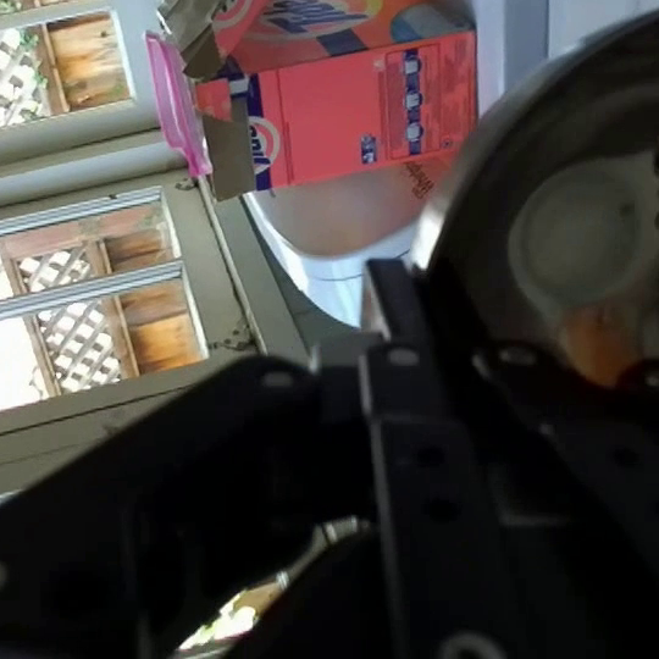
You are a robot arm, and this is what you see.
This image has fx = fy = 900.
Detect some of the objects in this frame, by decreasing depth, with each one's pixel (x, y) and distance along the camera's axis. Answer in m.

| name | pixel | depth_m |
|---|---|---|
| pink plastic object | [177, 116] | 0.723 |
| orange object | [598, 342] | 0.197 |

